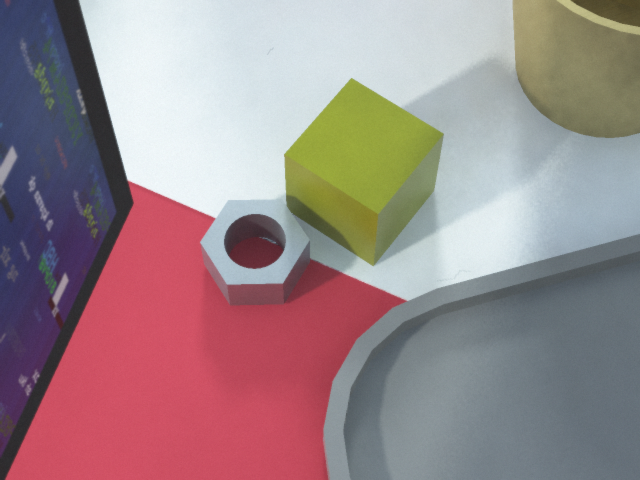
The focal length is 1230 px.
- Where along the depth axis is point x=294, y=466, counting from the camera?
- Approximately 396mm.
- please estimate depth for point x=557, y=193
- Approximately 442mm.
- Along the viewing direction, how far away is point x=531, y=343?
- Approximately 411mm.
